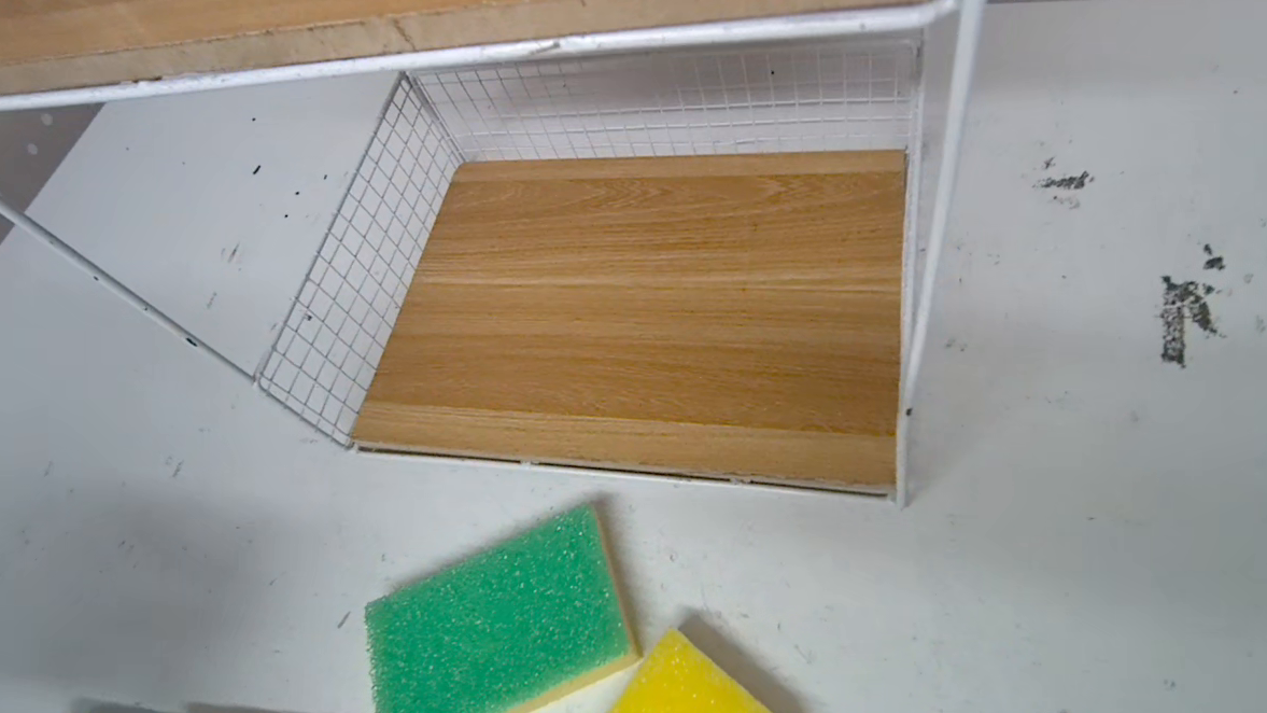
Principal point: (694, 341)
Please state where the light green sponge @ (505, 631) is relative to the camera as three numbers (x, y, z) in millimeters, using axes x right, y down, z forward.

-87, 120, 325

